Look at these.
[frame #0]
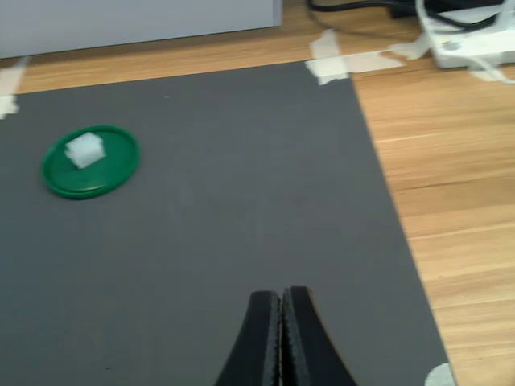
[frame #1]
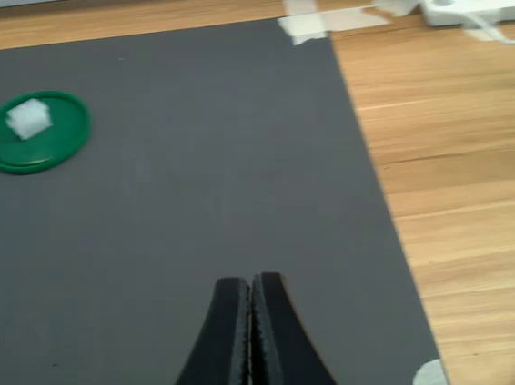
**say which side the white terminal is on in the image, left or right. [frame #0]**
Left

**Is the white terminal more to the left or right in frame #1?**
Left

